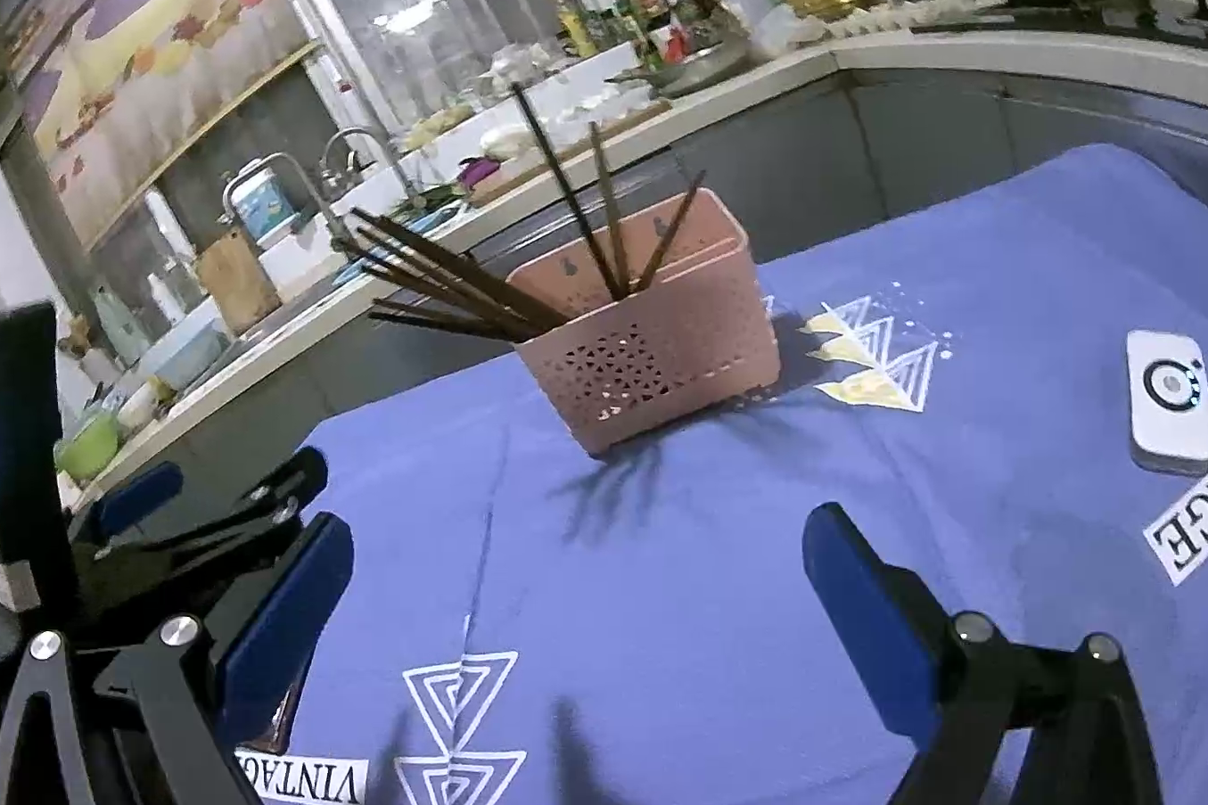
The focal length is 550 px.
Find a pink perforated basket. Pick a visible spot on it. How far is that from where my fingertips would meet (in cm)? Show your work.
Where the fingertips would meet: pixel (579, 515), depth ≈ 12.9 cm
Pink perforated basket: pixel (638, 362), depth ≈ 34.4 cm
Ahead = object depth − fingertip depth = 34.4 − 12.9 = 21.5 cm
Right of the fingertips ≈ 3.9 cm
Down from the fingertips ≈ -3.7 cm
Distance = √(ahead² + right² + down²) = √(21.5² + 3.9² + (-3.7)²) = 22.2 cm
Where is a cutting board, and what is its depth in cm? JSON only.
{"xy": [232, 274], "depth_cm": 124.5}
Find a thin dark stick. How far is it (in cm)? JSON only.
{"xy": [648, 278], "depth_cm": 31.5}
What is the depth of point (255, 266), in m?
1.25
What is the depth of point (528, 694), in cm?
24.8
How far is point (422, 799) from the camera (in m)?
0.21
